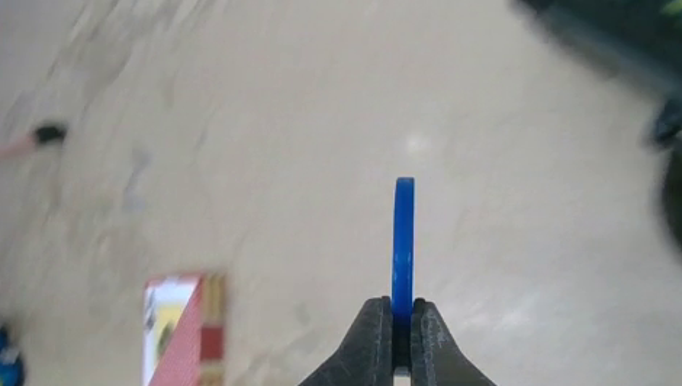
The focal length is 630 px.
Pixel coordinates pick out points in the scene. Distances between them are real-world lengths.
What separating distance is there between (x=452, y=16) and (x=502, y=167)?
0.096 metres

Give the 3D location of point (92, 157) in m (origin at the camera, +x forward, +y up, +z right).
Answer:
(0.595, 0.031, -0.222)

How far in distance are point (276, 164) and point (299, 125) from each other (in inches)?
1.22

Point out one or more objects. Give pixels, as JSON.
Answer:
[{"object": "blue button", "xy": [404, 244]}]

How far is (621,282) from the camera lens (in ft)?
0.876

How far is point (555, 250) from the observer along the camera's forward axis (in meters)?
0.290

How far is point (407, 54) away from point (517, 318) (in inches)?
6.59

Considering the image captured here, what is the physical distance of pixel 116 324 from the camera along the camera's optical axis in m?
0.526

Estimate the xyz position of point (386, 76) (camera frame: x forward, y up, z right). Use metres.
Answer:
(0.381, 0.069, 0.028)

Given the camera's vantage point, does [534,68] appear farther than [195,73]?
No

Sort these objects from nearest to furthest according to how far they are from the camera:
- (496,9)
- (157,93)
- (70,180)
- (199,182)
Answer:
1. (496,9)
2. (199,182)
3. (157,93)
4. (70,180)

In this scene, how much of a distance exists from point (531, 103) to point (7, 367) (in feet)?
1.783

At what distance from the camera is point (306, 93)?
424 millimetres

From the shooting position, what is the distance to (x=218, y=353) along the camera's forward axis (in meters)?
0.432

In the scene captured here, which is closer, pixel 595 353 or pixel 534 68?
pixel 595 353

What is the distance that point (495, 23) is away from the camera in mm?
335

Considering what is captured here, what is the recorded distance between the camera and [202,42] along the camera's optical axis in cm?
51.1

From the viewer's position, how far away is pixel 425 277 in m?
0.336
